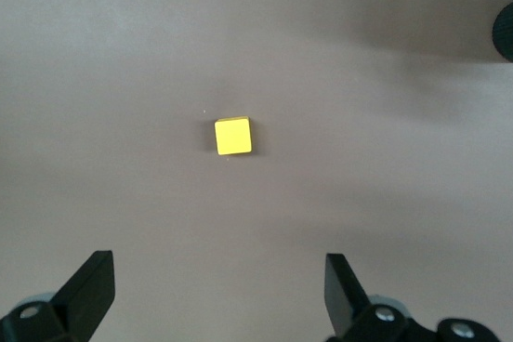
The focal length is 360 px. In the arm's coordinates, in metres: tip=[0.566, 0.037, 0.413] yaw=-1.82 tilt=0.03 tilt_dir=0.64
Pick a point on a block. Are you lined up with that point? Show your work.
Block: at (232, 130)
Where the gripper would land: (243, 148)
Gap right in the picture: about -0.016 m
Gap up in the picture: about 0.027 m
Picture right, in the arm's axes = (cos(yaw), sin(yaw)) = (cos(-1.82), sin(-1.82)) = (-0.247, -0.969)
Picture up, in the arm's axes = (-sin(yaw), cos(yaw)) = (0.969, -0.247)
Move = gap right * picture right + gap up * picture up = -0.016 * (-0.247, -0.969) + 0.027 * (0.969, -0.247) = (0.030, 0.009) m
Target = tip + move = (0.566, 0.037) + (0.030, 0.009) = (0.596, 0.046) m
Distance to move = sqrt(0.030^2 + 0.009^2) = 0.031 m
Lined up (within 0.02 m)? 0.031 >= 0.02, so no
